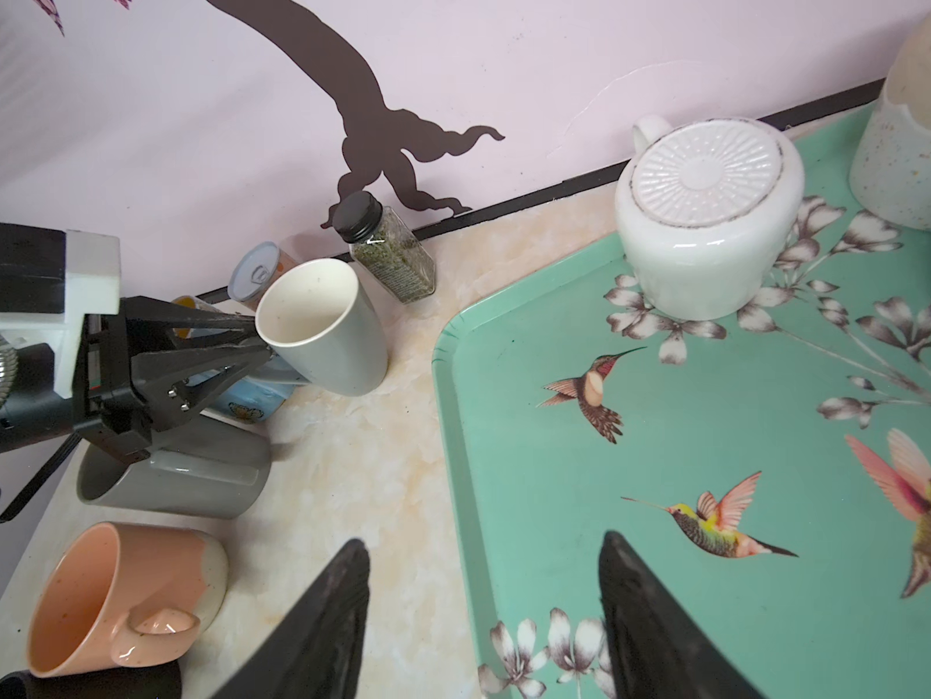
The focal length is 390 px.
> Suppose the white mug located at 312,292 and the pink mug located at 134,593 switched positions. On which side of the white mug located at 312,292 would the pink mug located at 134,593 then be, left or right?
right
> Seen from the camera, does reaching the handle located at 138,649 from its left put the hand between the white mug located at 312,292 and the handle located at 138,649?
no
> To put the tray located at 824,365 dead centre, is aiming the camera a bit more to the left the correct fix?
no
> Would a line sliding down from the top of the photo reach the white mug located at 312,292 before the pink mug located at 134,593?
yes
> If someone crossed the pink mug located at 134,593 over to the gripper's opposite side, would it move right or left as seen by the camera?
right
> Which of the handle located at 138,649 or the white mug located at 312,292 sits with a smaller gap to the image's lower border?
the handle
